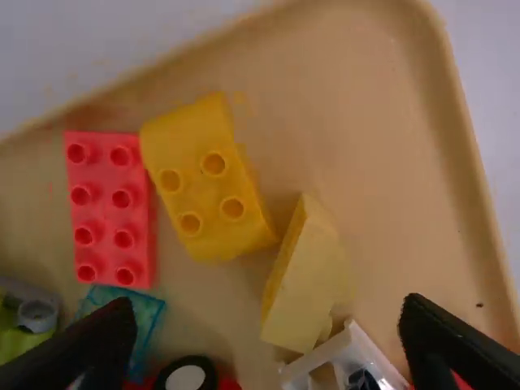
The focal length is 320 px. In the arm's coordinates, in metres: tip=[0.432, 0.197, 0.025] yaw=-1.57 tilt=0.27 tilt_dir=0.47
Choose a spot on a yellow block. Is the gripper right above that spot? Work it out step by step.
Yellow block: at (195, 192)
Where the gripper would land: (275, 279)
Error right in the image ≈ -0.029 m
Error up in the image ≈ 0.032 m
Image right, in the arm's axes = (cos(yaw), sin(yaw)) = (cos(-1.57), sin(-1.57)) = (0.001, -1.000)
Image up, in the arm's axes = (-sin(yaw), cos(yaw)) = (1.000, 0.001)
Move = error right × image right + error up × image up = -0.029 × (0.001, -1.000) + 0.032 × (1.000, 0.001) = (0.032, 0.029) m
Target = tip + move = (0.432, 0.197) + (0.032, 0.029) = (0.464, 0.226) m
Length of the move = √(0.032² + 0.029²) = 0.043 m
Lined up (within 0.02 m)? 0.043 ≥ 0.02, so no
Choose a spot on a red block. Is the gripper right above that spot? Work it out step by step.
Red block: at (104, 213)
Where the gripper would land: (275, 279)
Error right in the image ≈ -0.068 m
Error up in the image ≈ 0.023 m
Image right, in the arm's axes = (cos(yaw), sin(yaw)) = (cos(-1.57), sin(-1.57)) = (0.001, -1.000)
Image up, in the arm's axes = (-sin(yaw), cos(yaw)) = (1.000, 0.001)
Move = error right × image right + error up × image up = -0.068 × (0.001, -1.000) + 0.023 × (1.000, 0.001) = (0.023, 0.068) m
Target = tip + move = (0.432, 0.197) + (0.023, 0.068) = (0.455, 0.265) m
Length of the move = √(0.023² + 0.068²) = 0.072 m
Lined up (within 0.02 m)? 0.072 ≥ 0.02, so no
